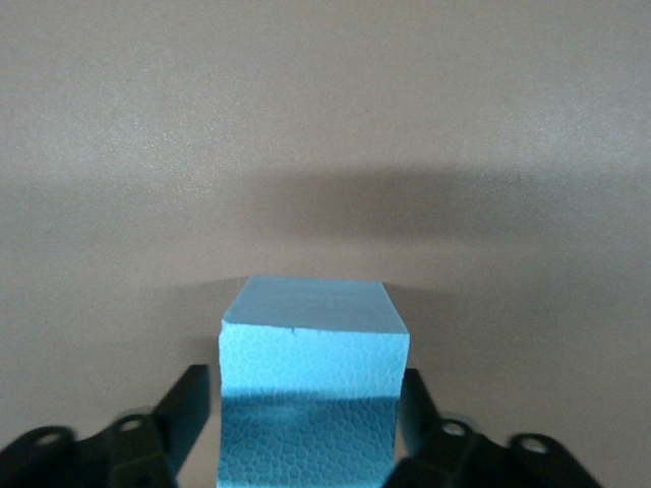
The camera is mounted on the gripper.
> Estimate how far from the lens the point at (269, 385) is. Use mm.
It's 121 mm away.
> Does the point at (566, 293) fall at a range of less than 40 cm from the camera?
Yes
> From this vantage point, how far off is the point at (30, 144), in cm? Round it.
16 cm.
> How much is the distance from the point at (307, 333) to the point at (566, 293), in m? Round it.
Straight line: 0.13 m.
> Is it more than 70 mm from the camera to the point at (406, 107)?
Yes
